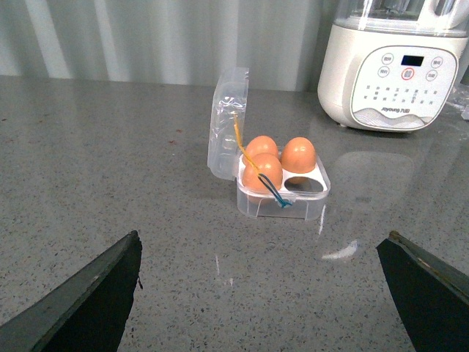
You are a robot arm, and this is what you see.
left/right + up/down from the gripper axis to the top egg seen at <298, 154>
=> right: 6.3 centimeters, then down: 6.7 centimeters
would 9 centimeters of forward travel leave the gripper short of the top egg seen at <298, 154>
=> yes
